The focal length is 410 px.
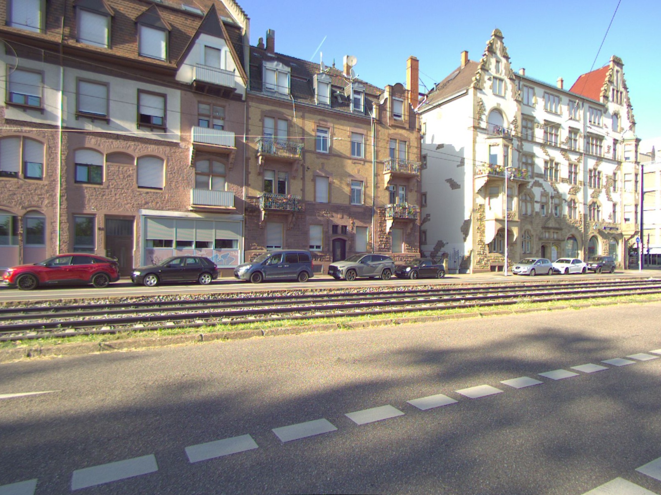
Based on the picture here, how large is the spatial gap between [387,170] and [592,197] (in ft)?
98.1

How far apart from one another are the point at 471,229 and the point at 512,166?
702 cm

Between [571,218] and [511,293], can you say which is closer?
[511,293]

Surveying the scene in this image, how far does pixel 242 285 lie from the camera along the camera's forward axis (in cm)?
1782

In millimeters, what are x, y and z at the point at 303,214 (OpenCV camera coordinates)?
(-1910, -2200, 28520)

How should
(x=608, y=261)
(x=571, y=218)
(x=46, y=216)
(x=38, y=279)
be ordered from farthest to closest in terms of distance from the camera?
(x=571, y=218)
(x=608, y=261)
(x=46, y=216)
(x=38, y=279)

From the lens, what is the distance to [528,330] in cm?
752

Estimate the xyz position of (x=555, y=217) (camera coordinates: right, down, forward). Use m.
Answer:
(23.94, -3.12, 42.79)

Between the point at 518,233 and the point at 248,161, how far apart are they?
27638mm

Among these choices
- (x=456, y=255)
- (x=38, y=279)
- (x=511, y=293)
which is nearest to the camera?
(x=511, y=293)

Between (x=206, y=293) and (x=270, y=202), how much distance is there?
13949 mm

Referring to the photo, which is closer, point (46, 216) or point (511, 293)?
point (511, 293)

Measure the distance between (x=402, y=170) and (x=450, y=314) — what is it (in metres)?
23.8

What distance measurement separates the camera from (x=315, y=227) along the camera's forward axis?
95.9ft

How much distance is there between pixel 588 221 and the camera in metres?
45.8

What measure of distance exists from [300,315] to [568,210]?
4407 centimetres

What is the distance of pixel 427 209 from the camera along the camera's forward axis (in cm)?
4087

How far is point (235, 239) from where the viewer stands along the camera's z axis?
2641 centimetres

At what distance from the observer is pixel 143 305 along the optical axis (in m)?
10.9

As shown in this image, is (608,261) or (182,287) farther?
(608,261)

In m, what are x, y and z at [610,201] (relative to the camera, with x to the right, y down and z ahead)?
(33.67, -5.33, 48.40)

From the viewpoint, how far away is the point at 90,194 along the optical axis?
880 inches

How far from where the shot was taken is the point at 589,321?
27.6 ft
